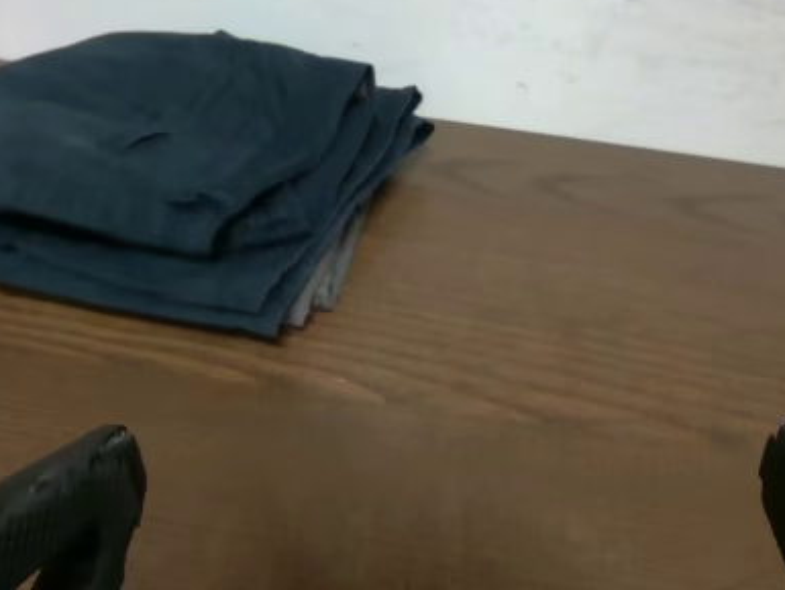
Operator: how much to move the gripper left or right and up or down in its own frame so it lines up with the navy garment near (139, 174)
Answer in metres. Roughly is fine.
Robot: 0.17 left, 0.06 down
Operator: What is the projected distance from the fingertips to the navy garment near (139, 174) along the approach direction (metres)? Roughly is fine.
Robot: 0.26
